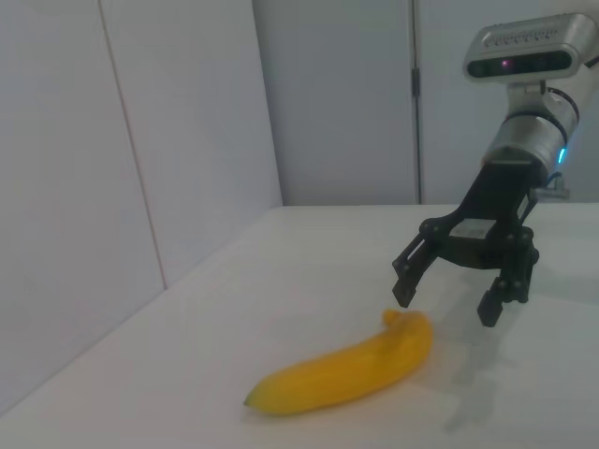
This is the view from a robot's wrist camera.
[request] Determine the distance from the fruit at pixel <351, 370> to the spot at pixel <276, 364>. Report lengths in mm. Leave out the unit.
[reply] 92
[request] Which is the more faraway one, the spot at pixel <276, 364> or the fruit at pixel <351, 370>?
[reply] spot at pixel <276, 364>
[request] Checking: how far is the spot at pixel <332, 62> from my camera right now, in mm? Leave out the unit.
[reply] 885
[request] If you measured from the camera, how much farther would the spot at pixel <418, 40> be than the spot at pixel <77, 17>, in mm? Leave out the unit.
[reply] 278
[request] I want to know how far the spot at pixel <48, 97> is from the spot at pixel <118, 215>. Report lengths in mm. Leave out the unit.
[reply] 145
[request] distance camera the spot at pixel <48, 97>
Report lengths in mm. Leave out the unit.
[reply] 522
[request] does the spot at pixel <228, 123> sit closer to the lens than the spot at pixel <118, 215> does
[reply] Nope
